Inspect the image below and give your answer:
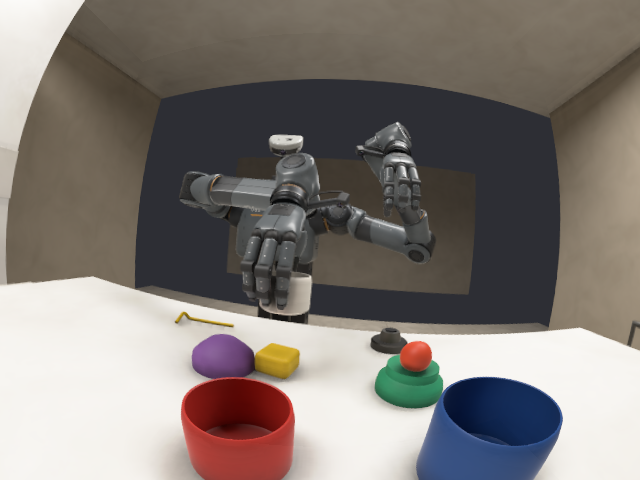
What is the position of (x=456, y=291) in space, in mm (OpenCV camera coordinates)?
(3298, 1244, 5695)

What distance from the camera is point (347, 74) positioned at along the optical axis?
2.691m

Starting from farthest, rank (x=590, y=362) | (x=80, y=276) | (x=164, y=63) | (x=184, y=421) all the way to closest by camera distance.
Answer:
(x=164, y=63), (x=80, y=276), (x=590, y=362), (x=184, y=421)

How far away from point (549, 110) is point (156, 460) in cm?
431.4

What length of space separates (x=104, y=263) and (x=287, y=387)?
3522 millimetres

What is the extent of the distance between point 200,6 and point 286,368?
2.753m

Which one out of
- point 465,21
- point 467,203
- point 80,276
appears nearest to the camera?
point 465,21

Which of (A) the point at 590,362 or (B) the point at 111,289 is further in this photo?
(B) the point at 111,289

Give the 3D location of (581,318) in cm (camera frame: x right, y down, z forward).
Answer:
(285.2, 85.6, 176.0)

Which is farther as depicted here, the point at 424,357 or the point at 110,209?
the point at 110,209

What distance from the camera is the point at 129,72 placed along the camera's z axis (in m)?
2.320

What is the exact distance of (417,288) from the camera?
5827mm

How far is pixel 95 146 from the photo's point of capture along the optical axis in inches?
86.48

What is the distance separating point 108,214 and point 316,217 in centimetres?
320.3

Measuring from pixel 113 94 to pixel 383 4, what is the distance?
322.8cm

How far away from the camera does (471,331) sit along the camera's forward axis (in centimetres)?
287.3

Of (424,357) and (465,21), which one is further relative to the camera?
(465,21)

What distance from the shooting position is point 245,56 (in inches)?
93.73

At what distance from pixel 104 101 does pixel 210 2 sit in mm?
1845

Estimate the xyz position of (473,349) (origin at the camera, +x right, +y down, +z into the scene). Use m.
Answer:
(0.327, 0.233, 0.461)

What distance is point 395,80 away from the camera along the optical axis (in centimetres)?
267.5

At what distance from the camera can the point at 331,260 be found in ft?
20.011

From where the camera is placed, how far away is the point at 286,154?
898 mm
